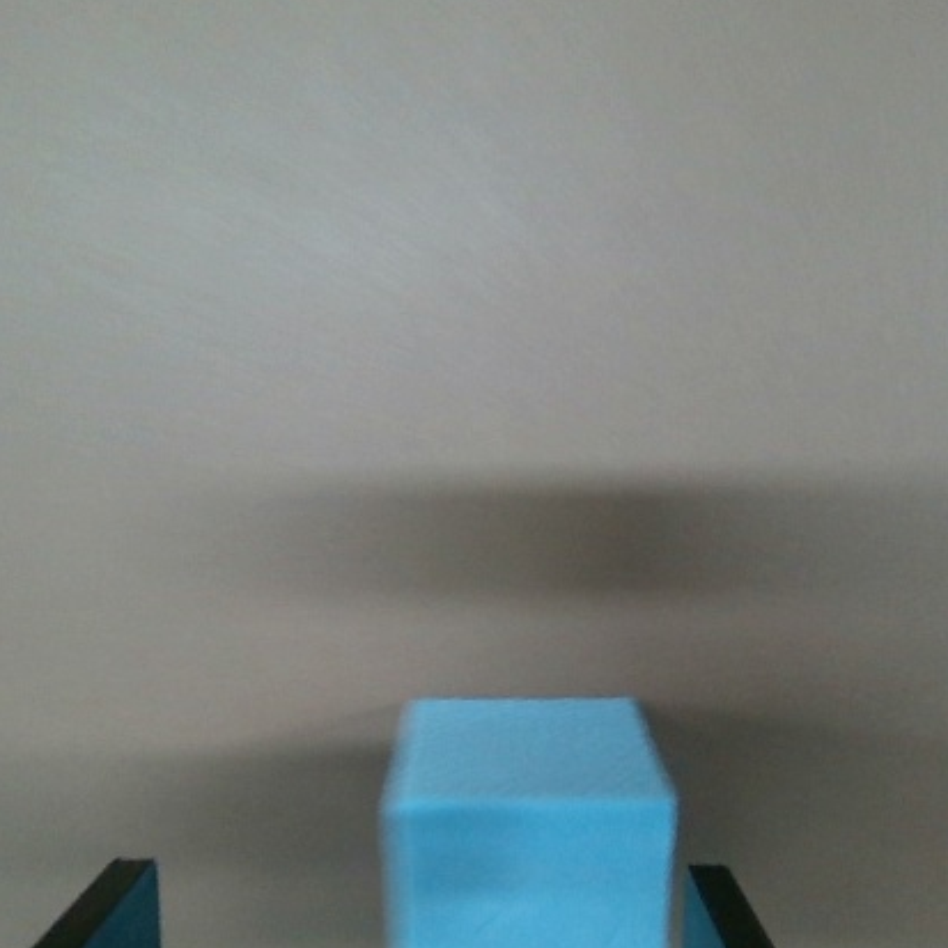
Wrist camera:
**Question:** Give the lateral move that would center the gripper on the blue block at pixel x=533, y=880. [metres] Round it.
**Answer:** Right: 0.02 metres.

